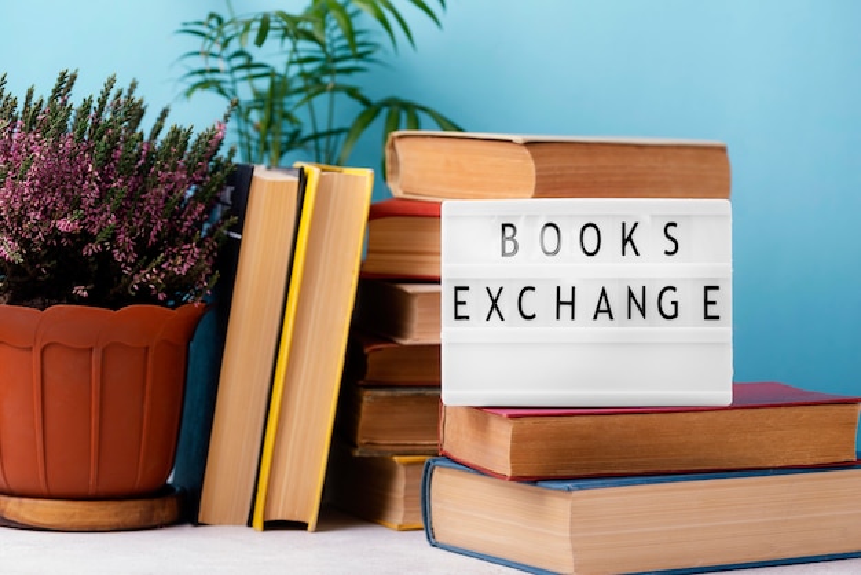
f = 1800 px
**Question:** Tell me how long the red book at (655, 436) is, end to end.
A) 26.3 cm B) 92.4 cm C) 14.0 cm D) 49.3 cm
**Answer:** A

**Question:** I want to know how far the book cover at (312, 351) is from the camera.
A) 121.7 cm B) 85.1 cm
**Answer:** A

**Question:** Work out how far the red book at (655, 436) is from the camera's viewpoint.
A) 76.1 cm B) 51.5 cm C) 112.4 cm D) 166.1 cm
**Answer:** C

**Question:** how long the white light box is?
A) 31.5 cm B) 10.2 cm C) 55.4 cm D) 18.0 cm
**Answer:** D

**Question:** What is the maximum extent of the book cover at (312, 351)?
A) 9.4 cm B) 24.1 cm C) 38.5 cm D) 15.1 cm
**Answer:** B

**Question:** Give me the direct distance from the book cover at (312, 351) to the white light box at (587, 303).
A) 39.5 cm B) 5.7 cm C) 10.9 cm D) 20.7 cm
**Answer:** D

